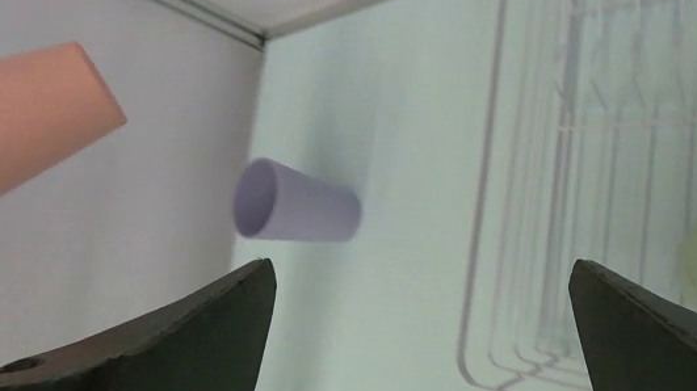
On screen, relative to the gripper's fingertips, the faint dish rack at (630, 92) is higher.
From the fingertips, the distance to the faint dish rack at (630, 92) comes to 354mm.
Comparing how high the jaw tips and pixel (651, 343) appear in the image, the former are higher.
